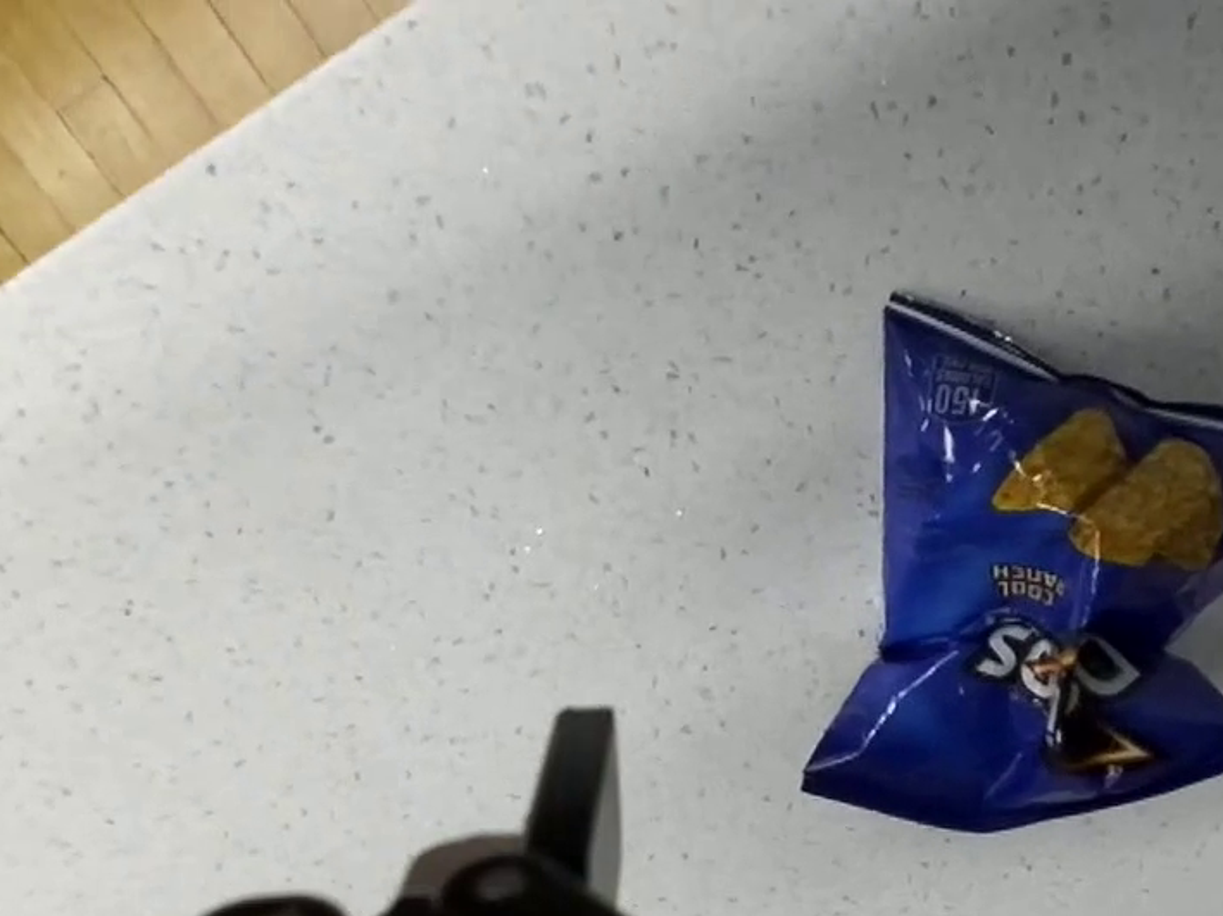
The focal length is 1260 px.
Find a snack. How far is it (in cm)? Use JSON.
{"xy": [1087, 502], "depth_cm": 31.2}
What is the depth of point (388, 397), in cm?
35.3
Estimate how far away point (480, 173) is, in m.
0.326
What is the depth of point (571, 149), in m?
0.324
